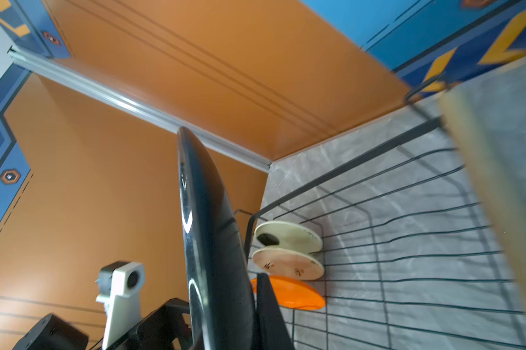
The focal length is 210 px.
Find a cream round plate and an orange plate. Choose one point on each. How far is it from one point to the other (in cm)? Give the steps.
Cream round plate: pixel (281, 261), depth ~ 47.7 cm
Orange plate: pixel (298, 295), depth ~ 40.8 cm
Offset in the image plane ~ 3.9 cm
Depth offset = 47.7 - 40.8 = 6.9 cm
Straight-line distance = sqrt(offset in the image plane**2 + depth offset**2) = sqrt(3.9**2 + 6.9**2) = 7.9 cm
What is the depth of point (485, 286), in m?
0.242
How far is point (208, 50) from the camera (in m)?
0.461
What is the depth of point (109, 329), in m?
0.249
